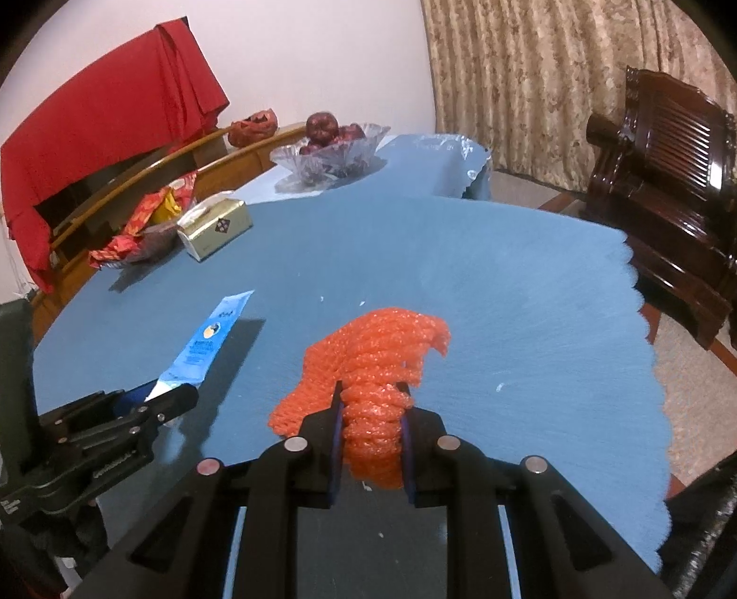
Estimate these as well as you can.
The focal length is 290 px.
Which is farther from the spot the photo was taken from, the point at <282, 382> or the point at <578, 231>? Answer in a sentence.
Of the point at <282, 382> and the point at <578, 231>, the one farther from the camera is the point at <578, 231>.
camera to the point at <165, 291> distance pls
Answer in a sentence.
As far as I can tell, the point at <165, 291> is 15.3 inches from the camera.
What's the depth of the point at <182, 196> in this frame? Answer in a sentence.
As far as I can tell, the point at <182, 196> is 20.6 inches from the camera.
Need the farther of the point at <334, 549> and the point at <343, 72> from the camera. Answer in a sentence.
Between the point at <334, 549> and the point at <343, 72>, the one lying at greater depth is the point at <343, 72>.
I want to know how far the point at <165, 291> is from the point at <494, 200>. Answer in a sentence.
From the point at <165, 291> to the point at <494, 200> it is 65.4 inches.
